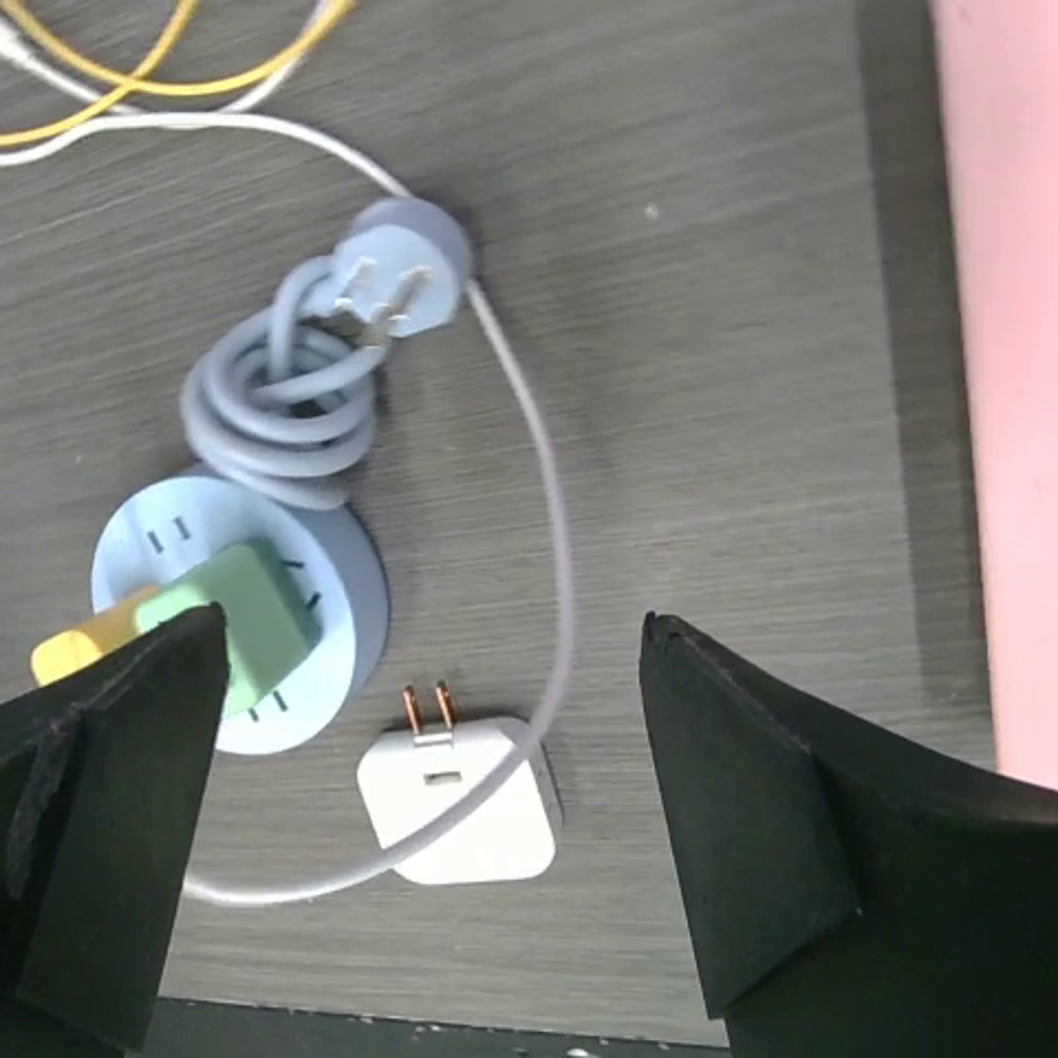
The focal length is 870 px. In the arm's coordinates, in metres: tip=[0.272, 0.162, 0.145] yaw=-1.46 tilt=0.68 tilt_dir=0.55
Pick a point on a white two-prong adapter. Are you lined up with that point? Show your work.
White two-prong adapter: pixel (413, 772)
Spot straight below the gripper: (571, 481)
Offset right in the picture: about -0.048 m
Offset up in the picture: about -0.104 m
Picture right, in the arm's axes = (cos(yaw), sin(yaw)) = (cos(-1.46), sin(-1.46)) = (0.111, -0.994)
Picture up, in the arm's axes = (-sin(yaw), cos(yaw)) = (0.994, 0.111)
Move = offset right * picture right + offset up * picture up = -0.048 * (0.111, -0.994) + (-0.104) * (0.994, 0.111) = (-0.109, 0.036) m
Goal = tip + move = (0.272, 0.162) + (-0.109, 0.036) = (0.163, 0.198) m
Distance to move = sqrt((-0.109)^2 + 0.036^2) = 0.115 m
Lined up (within 0.02 m)? 0.115 >= 0.02, so no
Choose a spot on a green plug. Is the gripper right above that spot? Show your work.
Green plug: pixel (272, 629)
Spot straight below the gripper: (571, 481)
Offset right in the picture: about -0.078 m
Offset up in the picture: about -0.040 m
Picture right, in the arm's axes = (cos(yaw), sin(yaw)) = (cos(-1.46), sin(-1.46)) = (0.111, -0.994)
Picture up, in the arm's axes = (-sin(yaw), cos(yaw)) = (0.994, 0.111)
Move = offset right * picture right + offset up * picture up = -0.078 * (0.111, -0.994) + (-0.040) * (0.994, 0.111) = (-0.048, 0.073) m
Goal = tip + move = (0.272, 0.162) + (-0.048, 0.073) = (0.224, 0.235) m
Distance to move = sqrt((-0.048)^2 + 0.073^2) = 0.087 m
Lined up (within 0.02 m)? 0.087 >= 0.02, so no
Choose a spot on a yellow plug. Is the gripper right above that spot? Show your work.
Yellow plug: pixel (100, 629)
Spot straight below the gripper: (571, 481)
Offset right in the picture: about -0.123 m
Offset up in the picture: about -0.039 m
Picture right, in the arm's axes = (cos(yaw), sin(yaw)) = (cos(-1.46), sin(-1.46)) = (0.111, -0.994)
Picture up, in the arm's axes = (-sin(yaw), cos(yaw)) = (0.994, 0.111)
Move = offset right * picture right + offset up * picture up = -0.123 * (0.111, -0.994) + (-0.039) * (0.994, 0.111) = (-0.052, 0.118) m
Goal = tip + move = (0.272, 0.162) + (-0.052, 0.118) = (0.220, 0.280) m
Distance to move = sqrt((-0.052)^2 + 0.118^2) = 0.129 m
Lined up (within 0.02 m)? 0.129 >= 0.02, so no
